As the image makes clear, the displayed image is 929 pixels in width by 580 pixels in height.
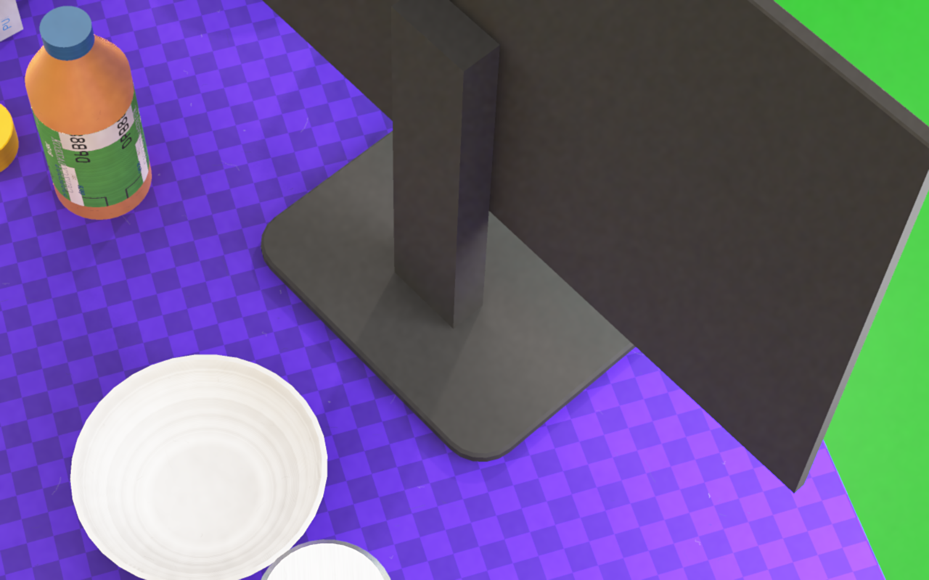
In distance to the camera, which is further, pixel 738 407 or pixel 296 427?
pixel 296 427

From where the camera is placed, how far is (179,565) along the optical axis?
1145mm

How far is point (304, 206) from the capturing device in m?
1.271

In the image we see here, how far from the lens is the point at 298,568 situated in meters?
1.042

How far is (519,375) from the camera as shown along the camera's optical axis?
1214 mm

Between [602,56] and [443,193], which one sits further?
[443,193]

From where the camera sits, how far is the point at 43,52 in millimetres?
1168

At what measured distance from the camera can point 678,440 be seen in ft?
3.956

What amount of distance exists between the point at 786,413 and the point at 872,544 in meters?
1.160

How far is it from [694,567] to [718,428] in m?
0.093

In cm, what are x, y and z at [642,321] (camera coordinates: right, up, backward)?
(9.7, -1.7, -107.6)

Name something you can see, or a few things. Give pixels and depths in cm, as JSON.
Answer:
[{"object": "bowl", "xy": [199, 470], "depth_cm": 118.4}]

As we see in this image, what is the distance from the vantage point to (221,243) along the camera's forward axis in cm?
126.8

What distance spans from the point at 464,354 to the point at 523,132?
21.5 centimetres

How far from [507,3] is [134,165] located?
36.1cm

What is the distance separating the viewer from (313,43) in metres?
1.195

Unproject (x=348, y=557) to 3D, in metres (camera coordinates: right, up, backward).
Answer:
(-0.061, -0.142, -1.045)
